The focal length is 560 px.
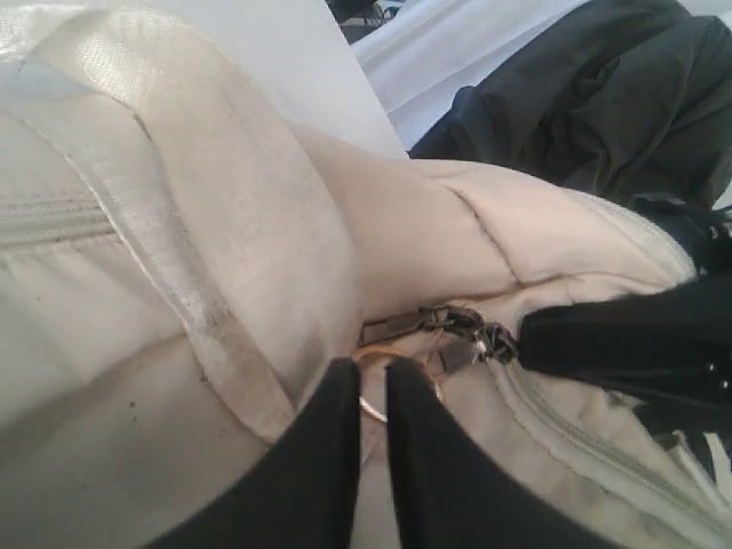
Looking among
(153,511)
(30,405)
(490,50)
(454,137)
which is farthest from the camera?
(490,50)

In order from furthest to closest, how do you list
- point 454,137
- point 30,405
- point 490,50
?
point 490,50 > point 454,137 > point 30,405

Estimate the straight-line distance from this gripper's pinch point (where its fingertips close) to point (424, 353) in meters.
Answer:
0.080

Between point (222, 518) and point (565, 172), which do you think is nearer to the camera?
point (222, 518)

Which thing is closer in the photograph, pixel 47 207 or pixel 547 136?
pixel 47 207

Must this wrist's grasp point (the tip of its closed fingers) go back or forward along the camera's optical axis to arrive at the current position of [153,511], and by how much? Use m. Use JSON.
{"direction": "back", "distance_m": 0.054}

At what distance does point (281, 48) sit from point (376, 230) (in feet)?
1.000

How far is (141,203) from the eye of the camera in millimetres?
167

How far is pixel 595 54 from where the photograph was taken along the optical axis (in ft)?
3.282

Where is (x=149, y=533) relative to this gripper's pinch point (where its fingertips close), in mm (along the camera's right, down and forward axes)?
(-25, -1, -59)

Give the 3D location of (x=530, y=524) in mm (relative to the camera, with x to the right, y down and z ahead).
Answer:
(21, 34, 71)

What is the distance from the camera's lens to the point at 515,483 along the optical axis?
8.2cm

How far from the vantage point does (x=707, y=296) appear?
19.2 cm

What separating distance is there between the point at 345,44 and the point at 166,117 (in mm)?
462

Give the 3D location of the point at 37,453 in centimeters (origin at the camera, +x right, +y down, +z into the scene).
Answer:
(-7.6, 4.7, 13.2)

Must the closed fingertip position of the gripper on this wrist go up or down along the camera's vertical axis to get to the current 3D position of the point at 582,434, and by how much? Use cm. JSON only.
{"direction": "down", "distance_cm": 3.7}

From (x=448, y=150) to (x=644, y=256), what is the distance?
0.725 m

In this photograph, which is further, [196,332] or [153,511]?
[196,332]

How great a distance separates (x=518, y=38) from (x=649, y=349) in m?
1.798

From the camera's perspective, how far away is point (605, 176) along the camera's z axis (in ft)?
3.148

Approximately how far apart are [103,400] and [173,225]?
0.171 feet

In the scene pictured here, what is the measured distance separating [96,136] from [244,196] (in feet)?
0.156

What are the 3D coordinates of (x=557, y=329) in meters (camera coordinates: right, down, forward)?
(0.069, 0.029, 0.202)

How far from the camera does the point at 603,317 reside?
0.196 m

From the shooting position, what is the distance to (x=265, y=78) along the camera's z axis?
0.413 m

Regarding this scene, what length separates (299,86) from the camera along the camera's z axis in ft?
1.496

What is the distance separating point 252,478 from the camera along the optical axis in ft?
0.260
